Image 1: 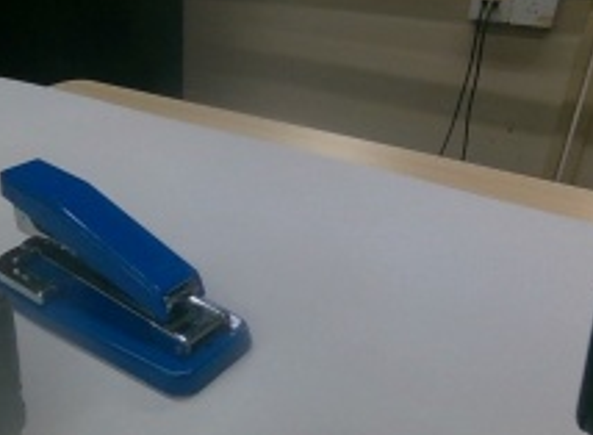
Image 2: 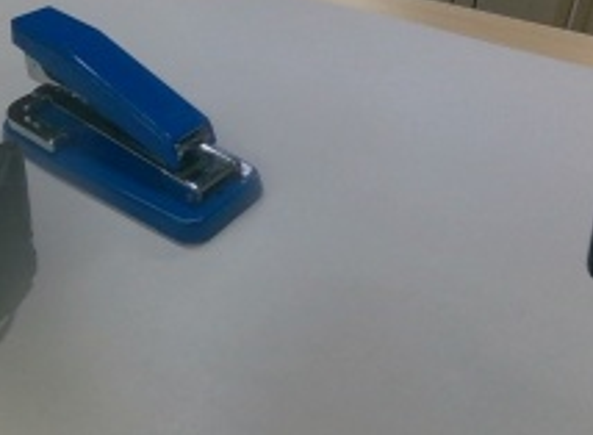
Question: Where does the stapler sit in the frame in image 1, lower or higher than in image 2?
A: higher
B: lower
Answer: B

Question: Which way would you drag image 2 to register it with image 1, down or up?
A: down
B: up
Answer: A

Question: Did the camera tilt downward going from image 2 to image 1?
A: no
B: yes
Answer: A

